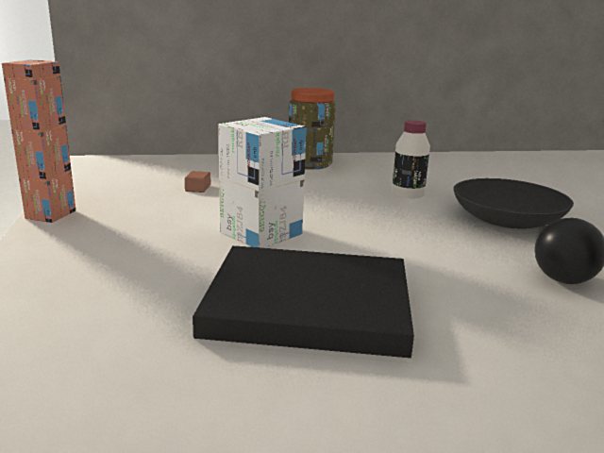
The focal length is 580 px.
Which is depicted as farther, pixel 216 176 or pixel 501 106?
pixel 501 106

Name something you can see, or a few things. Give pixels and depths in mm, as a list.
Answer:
- box [309,302]: 485 mm
- ball [570,250]: 548 mm

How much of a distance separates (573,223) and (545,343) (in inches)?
5.71

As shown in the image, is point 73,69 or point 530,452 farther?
point 73,69

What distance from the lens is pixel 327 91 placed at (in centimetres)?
93.3

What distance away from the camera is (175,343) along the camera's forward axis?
45.9 centimetres

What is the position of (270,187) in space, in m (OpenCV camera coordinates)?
(-0.034, -0.042, 0.622)

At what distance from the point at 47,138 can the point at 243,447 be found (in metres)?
0.47

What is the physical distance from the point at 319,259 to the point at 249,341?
135 mm

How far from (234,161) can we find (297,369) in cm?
27.4

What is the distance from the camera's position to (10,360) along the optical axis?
431 millimetres

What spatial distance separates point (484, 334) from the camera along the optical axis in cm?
48.8

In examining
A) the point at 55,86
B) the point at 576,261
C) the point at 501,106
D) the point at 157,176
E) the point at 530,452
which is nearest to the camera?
the point at 530,452

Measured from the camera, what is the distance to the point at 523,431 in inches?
14.87

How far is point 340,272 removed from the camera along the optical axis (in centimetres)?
54.1

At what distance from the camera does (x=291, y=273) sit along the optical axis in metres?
0.54

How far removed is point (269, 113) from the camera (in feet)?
3.49

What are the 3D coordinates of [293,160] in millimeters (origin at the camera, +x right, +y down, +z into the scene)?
(-10, -73, 636)
